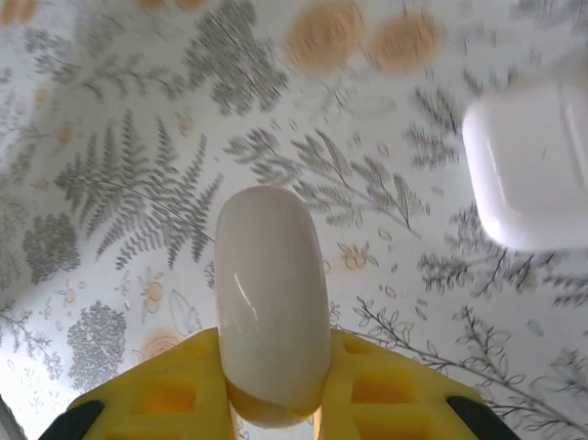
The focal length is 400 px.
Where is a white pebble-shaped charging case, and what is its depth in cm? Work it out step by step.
Location: (271, 295)
Edges: (265, 186), (279, 427)
Size in the image = sqrt((279 - 265)**2 + (427 - 186)**2) = 241 px
Actual size ~ 4.6 cm
Depth = focal length * actual size / size in the image = 400 * 4.6 / 241 = 7.6 cm
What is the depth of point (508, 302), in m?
0.141
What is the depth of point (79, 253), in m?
0.272
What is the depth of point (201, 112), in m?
0.234
